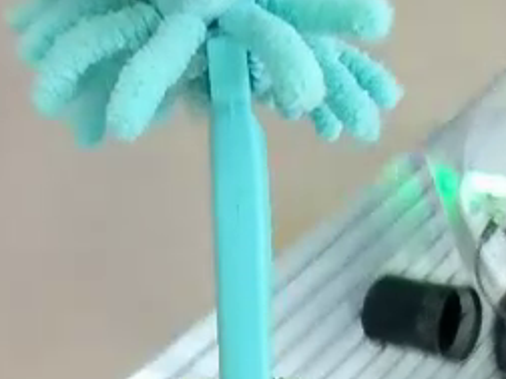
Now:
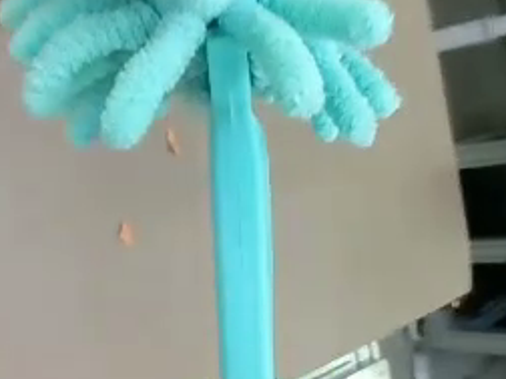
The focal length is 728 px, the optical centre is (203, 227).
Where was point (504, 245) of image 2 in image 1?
out of view
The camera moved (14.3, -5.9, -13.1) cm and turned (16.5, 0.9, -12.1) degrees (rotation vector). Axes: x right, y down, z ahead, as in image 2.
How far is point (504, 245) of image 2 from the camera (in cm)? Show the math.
Match in image 1: out of view, so can't triangulate
Depth by eye: about 193.4 cm
